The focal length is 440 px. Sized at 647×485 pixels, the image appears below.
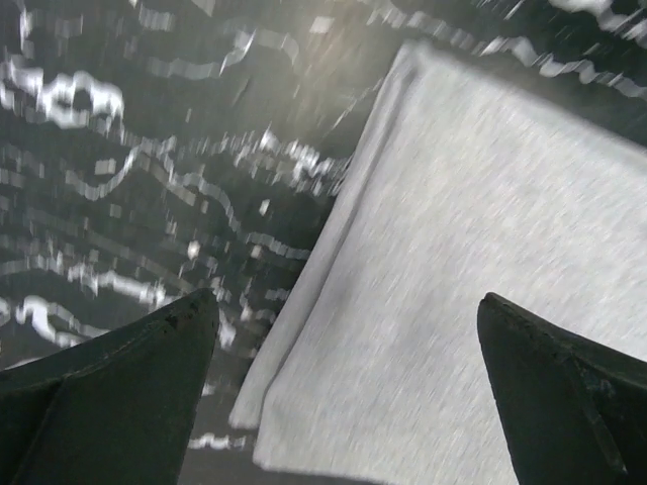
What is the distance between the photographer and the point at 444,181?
24.7cm

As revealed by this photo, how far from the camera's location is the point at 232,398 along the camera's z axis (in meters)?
0.283

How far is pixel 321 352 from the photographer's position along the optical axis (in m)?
0.274

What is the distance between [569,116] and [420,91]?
0.090m

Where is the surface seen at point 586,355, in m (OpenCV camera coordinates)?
(0.055, 0.023, 0.086)

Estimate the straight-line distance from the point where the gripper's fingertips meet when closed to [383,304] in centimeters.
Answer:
12.3

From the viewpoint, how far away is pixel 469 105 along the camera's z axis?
23.8 cm

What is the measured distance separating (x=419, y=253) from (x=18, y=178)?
22.9 centimetres

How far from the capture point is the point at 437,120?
0.240m

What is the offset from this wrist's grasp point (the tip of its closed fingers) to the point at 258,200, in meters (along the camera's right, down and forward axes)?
(-0.045, -0.043, 0.104)

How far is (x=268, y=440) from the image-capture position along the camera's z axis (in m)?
0.290

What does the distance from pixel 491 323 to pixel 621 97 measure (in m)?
0.195

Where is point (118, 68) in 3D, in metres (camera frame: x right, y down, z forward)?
(-0.108, -0.092, 0.237)

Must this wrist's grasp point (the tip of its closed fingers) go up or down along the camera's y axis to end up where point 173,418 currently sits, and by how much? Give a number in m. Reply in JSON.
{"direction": "down", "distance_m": 0.027}

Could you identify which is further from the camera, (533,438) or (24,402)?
(533,438)

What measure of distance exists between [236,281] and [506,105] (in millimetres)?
185

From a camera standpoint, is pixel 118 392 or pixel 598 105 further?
pixel 598 105

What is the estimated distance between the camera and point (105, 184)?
251mm

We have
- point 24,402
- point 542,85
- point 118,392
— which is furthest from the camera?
point 542,85

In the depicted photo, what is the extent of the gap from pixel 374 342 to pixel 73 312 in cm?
18.2

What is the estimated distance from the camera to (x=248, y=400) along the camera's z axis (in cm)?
28.3

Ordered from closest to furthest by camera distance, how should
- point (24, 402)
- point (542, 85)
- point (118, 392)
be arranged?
point (24, 402), point (118, 392), point (542, 85)

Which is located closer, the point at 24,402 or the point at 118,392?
the point at 24,402

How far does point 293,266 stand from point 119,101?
0.130 meters

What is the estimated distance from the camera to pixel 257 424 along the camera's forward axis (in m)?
0.288

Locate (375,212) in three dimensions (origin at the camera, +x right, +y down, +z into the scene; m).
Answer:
(0.030, -0.017, 0.252)

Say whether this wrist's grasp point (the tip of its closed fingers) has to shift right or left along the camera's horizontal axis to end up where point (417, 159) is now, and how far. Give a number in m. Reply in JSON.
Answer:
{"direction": "right", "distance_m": 0.045}
